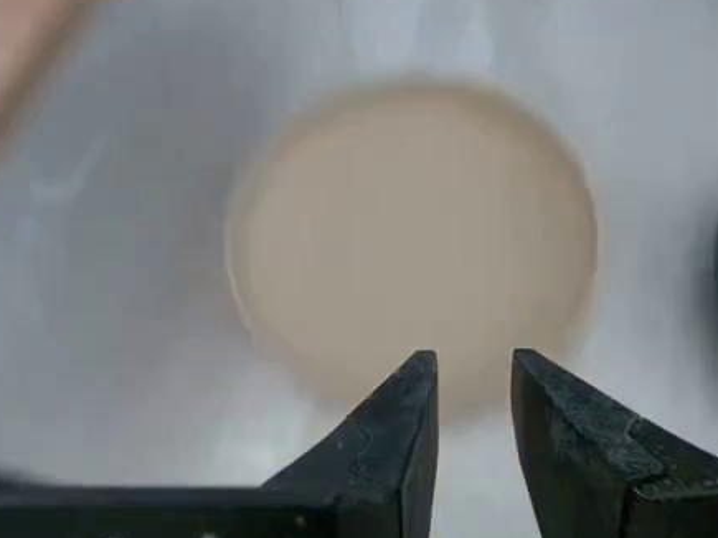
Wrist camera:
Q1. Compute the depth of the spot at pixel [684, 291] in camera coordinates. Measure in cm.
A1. 28.4 cm

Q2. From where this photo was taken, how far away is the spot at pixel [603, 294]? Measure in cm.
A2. 29.0 cm

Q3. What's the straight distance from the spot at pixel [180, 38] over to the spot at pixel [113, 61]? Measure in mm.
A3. 48 mm

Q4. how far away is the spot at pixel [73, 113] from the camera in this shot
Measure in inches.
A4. 14.8 in

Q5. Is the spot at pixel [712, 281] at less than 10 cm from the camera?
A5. no

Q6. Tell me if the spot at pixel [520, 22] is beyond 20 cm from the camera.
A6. yes

